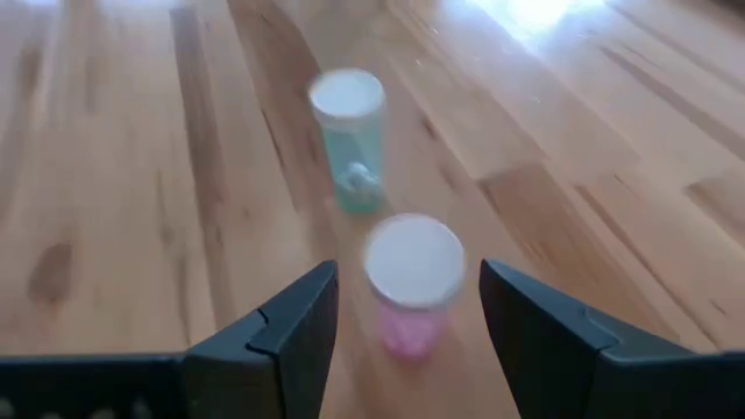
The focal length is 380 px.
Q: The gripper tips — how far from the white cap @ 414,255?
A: Around 11 millimetres.
